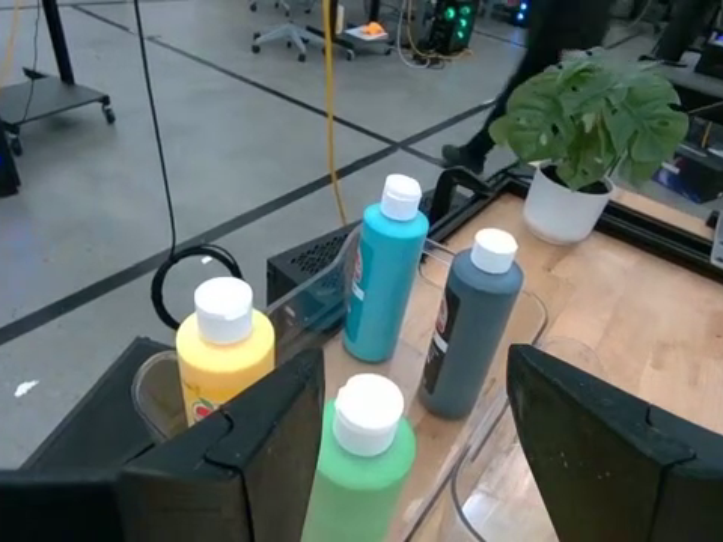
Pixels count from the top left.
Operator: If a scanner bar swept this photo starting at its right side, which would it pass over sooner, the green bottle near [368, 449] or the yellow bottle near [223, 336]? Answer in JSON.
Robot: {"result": "the green bottle"}
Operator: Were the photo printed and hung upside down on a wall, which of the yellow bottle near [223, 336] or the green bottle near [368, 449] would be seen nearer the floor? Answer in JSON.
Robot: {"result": "the yellow bottle"}
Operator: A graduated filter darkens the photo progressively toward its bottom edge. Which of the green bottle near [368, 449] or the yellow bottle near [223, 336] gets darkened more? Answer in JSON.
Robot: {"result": "the green bottle"}
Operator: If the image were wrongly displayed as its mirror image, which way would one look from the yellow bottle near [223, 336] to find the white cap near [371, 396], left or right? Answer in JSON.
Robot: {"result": "left"}
